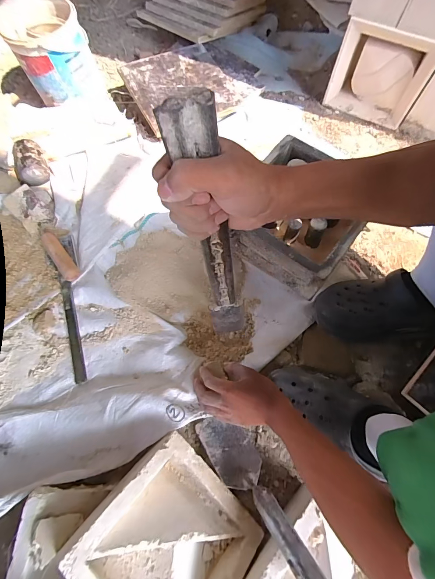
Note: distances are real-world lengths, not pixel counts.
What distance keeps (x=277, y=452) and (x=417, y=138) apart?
79.9 cm

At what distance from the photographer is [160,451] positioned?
1.486ft

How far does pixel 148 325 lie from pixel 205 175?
0.453 m

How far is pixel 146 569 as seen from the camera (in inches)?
15.67

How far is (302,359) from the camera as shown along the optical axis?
56.8 centimetres

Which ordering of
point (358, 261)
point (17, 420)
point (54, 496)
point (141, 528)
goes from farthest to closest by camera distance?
1. point (358, 261)
2. point (17, 420)
3. point (54, 496)
4. point (141, 528)

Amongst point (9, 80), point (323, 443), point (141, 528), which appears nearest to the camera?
point (323, 443)

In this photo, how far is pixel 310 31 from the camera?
0.872m

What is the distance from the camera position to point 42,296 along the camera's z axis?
619 mm

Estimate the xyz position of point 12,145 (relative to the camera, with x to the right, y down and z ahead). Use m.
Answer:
(-0.479, -0.339, 0.688)

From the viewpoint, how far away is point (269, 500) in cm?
41.9

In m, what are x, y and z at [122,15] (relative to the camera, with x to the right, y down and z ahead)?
(-0.292, -0.847, 0.888)

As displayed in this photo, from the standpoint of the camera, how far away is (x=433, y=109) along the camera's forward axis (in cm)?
67.5

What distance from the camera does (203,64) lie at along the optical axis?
756 millimetres

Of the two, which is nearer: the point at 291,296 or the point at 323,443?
the point at 323,443

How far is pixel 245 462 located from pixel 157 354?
236 millimetres

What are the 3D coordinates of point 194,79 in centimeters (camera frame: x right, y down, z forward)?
(-5.9, -53.8, 74.1)

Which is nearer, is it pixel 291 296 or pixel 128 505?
pixel 128 505

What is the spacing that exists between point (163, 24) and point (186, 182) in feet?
2.983

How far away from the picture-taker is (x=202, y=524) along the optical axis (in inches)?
17.27

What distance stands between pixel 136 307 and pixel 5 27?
74.1cm

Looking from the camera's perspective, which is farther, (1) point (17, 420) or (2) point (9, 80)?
(2) point (9, 80)

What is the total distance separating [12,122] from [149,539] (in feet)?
2.881
